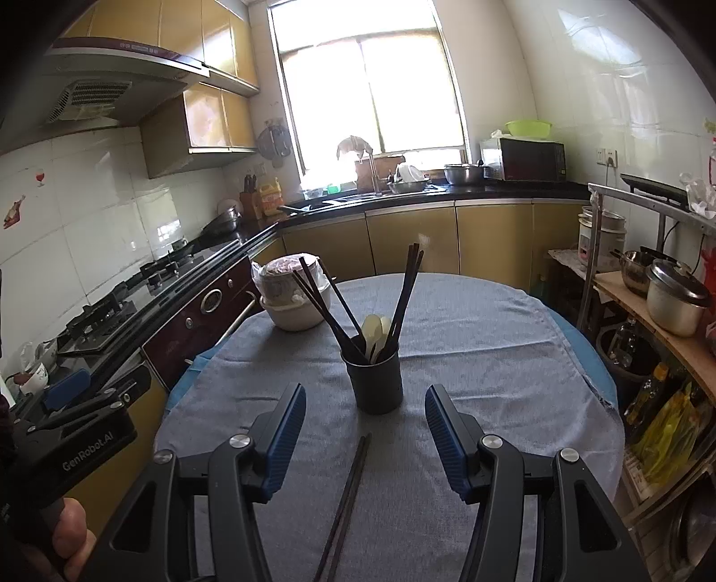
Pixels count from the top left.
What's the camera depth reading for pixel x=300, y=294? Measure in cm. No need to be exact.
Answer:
The depth is 59 centimetres.
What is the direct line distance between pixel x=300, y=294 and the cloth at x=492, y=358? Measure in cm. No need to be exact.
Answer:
Straight line: 41 centimetres.
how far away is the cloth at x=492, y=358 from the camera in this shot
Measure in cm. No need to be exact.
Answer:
It's about 45 centimetres away.
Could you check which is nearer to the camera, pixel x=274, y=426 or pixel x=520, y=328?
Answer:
Looks like pixel x=274, y=426.
